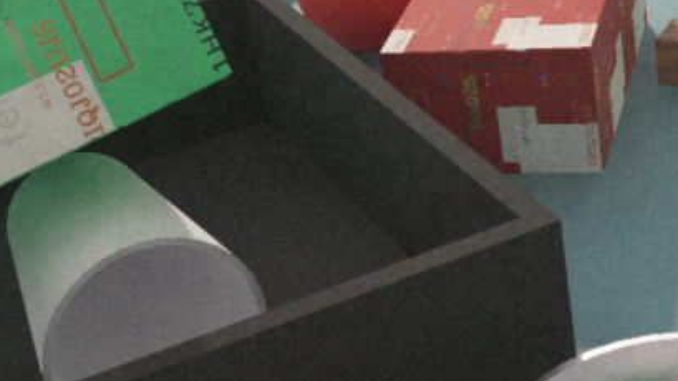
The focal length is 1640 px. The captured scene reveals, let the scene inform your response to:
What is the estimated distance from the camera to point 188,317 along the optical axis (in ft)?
2.11

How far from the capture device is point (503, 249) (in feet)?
1.81

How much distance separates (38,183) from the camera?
2.136 feet

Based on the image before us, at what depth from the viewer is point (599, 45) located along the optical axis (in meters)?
0.72

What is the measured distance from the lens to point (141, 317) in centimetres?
66.1

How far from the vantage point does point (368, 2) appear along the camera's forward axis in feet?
2.79
